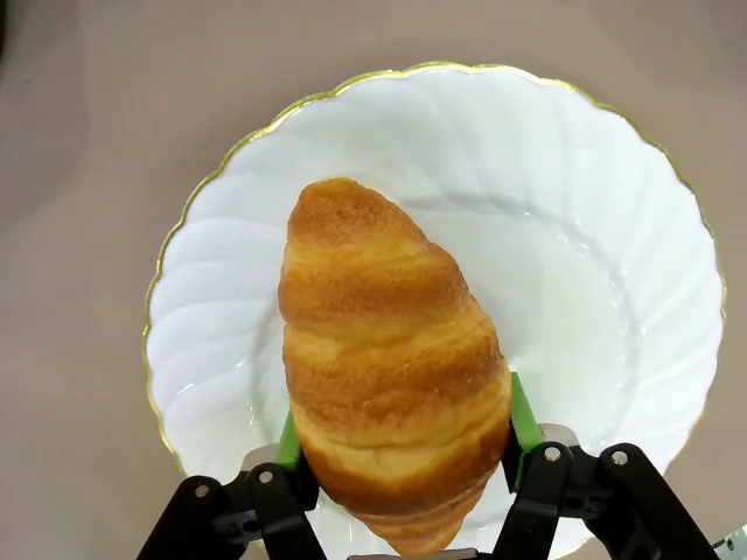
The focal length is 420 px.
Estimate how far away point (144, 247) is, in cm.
13.5
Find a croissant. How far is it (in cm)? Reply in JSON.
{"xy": [398, 378], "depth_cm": 10.1}
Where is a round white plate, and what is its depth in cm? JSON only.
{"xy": [569, 222], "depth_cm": 11.9}
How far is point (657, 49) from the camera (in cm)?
10.9
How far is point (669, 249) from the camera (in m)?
0.120
